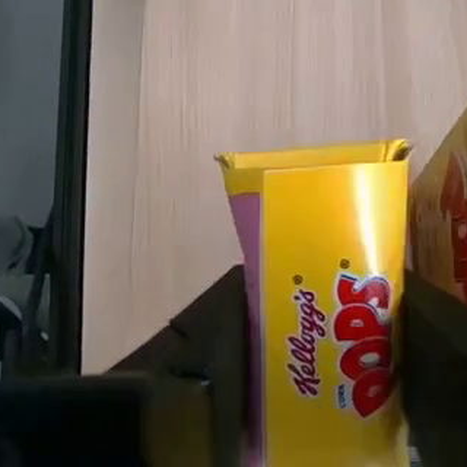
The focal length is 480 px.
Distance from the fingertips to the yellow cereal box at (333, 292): 2.6 centimetres.
